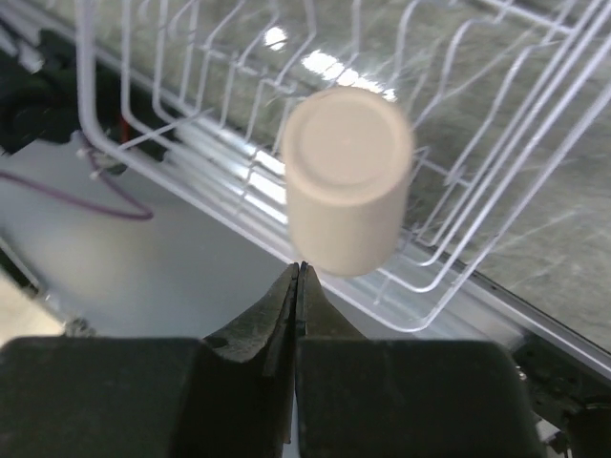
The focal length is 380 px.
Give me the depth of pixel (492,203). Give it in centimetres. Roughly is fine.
That's 28 cm.
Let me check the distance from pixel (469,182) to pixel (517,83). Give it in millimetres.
They're about 79 mm apart.
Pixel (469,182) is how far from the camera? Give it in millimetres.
About 303 mm.
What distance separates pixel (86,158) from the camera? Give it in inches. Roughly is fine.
I'd estimate 20 in.
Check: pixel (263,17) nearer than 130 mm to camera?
no
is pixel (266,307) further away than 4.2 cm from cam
yes
